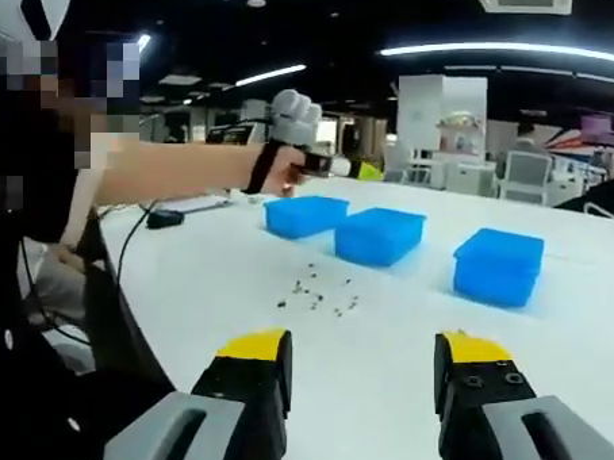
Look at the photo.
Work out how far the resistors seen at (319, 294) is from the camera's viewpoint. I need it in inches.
14.3 in
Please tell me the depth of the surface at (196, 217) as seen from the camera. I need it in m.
0.711 m
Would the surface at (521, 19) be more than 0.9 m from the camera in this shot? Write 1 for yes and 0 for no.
1
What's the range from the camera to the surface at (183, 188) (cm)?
33.1 cm
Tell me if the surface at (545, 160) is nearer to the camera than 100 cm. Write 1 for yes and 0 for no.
0
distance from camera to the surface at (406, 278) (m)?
0.397 m
